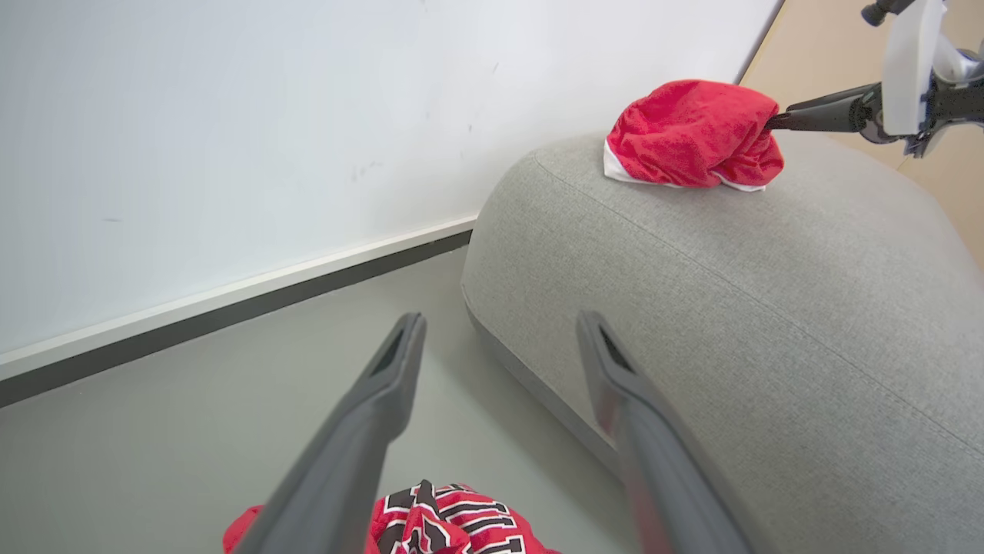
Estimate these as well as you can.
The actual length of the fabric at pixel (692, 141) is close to 0.153 m.
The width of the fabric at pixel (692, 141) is 0.104 m.
